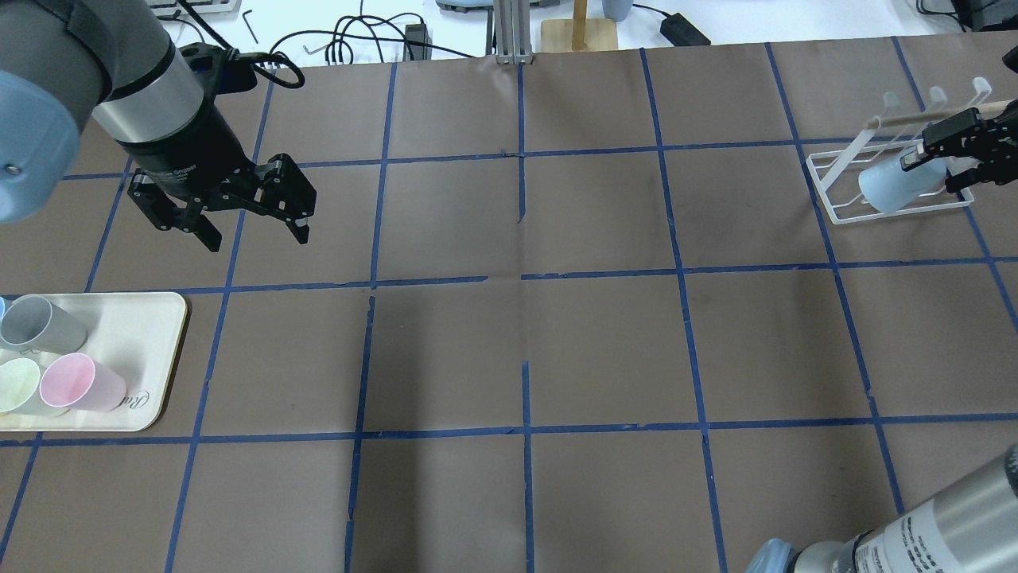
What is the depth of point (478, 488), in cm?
75.7
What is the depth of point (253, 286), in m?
0.903
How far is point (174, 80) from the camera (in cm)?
38.8
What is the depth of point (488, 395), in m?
0.807
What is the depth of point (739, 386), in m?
0.798
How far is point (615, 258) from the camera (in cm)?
89.3
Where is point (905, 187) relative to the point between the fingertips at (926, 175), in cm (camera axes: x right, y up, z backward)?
-2.0, -1.4, -1.2
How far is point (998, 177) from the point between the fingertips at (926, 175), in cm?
8.0
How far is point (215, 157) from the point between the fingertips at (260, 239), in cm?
14.1
